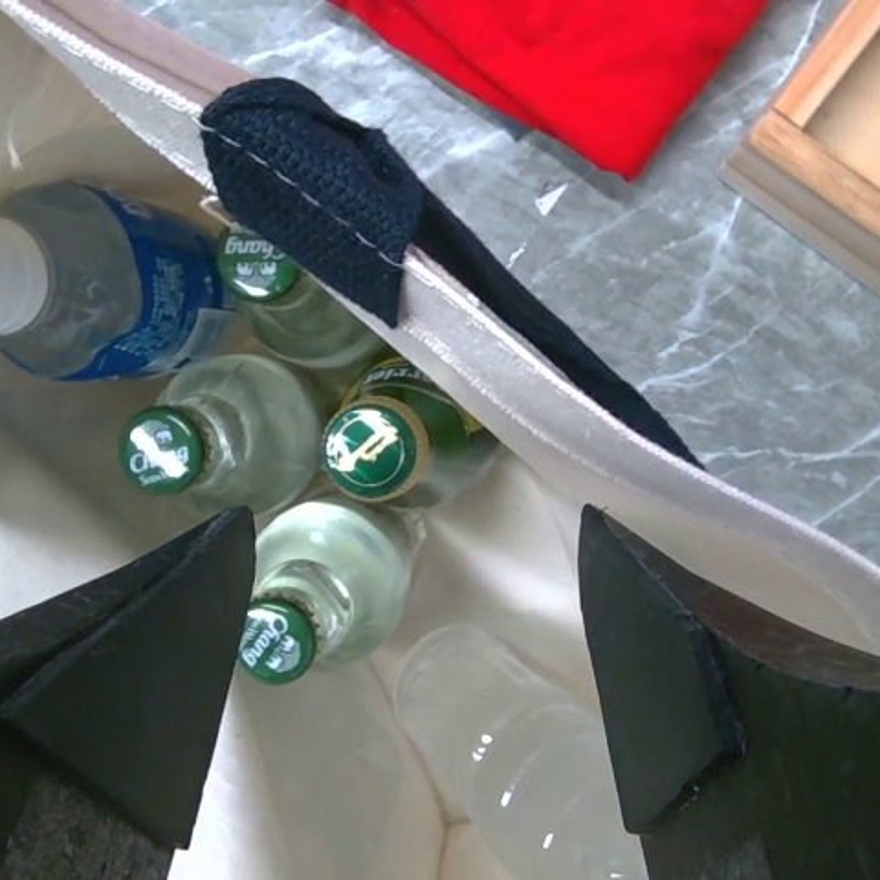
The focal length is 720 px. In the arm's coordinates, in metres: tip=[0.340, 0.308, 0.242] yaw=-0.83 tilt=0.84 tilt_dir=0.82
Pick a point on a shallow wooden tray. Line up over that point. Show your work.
Shallow wooden tray: pixel (877, 154)
Spot straight below the gripper: (455, 475)
Gap right in the image ≈ 0.196 m
Gap up in the image ≈ 0.146 m
Image right, in the arm's axes = (cos(yaw), sin(yaw)) = (cos(-0.83), sin(-0.83)) = (0.675, -0.738)
Image up, in the arm's axes = (-sin(yaw), cos(yaw)) = (0.738, 0.675)
Move = gap right · image right + gap up · image up = 0.196 · (0.675, -0.738) + 0.146 · (0.738, 0.675) = (0.240, -0.046) m
Target = tip + move = (0.340, 0.308) + (0.240, -0.046) = (0.580, 0.262) m
Distance to move = √(0.240² + (-0.046)²) = 0.244 m
Lined up before moving (within 0.02 m)? 0.244 ≥ 0.02, so no
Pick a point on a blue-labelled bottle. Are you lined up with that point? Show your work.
Blue-labelled bottle: pixel (87, 283)
Spot straight below the gripper: (455, 475)
Gap right in the image ≈ -0.099 m
Gap up in the image ≈ 0.059 m
Image right, in the arm's axes = (cos(yaw), sin(yaw)) = (cos(-0.83), sin(-0.83)) = (0.675, -0.738)
Image up, in the arm's axes = (-sin(yaw), cos(yaw)) = (0.738, 0.675)
Move = gap right · image right + gap up · image up = -0.099 · (0.675, -0.738) + 0.059 · (0.738, 0.675) = (-0.023, 0.113) m
Target = tip + move = (0.340, 0.308) + (-0.023, 0.113) = (0.317, 0.421) m
Distance to move = √((-0.023)² + 0.113²) = 0.115 m
Lined up (within 0.02 m)? 0.115 ≥ 0.02, so no
